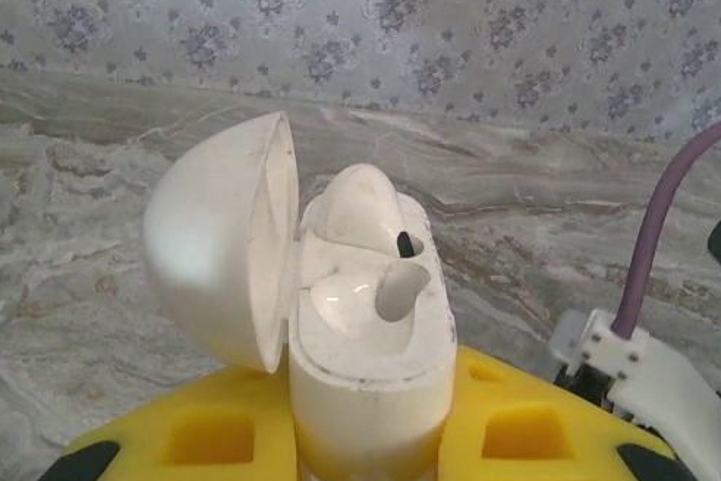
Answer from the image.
Query: Jaw opening for the open-lidded charging case? Use m.
Result: 0.048
